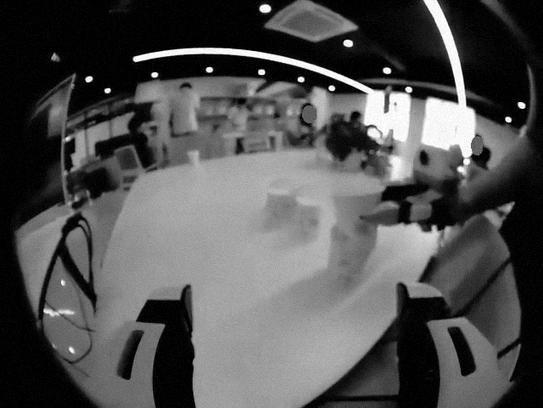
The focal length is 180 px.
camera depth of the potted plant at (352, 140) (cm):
82.0
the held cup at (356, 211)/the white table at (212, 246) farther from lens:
white table
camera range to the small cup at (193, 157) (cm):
87.0
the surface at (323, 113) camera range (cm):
627.4
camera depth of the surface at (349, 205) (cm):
20.9
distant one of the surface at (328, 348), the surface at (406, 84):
surface at (406, 84)
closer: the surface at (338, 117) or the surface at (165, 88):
surface at (338, 117)
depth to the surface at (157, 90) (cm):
304.5
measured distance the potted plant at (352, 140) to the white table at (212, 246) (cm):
79.3
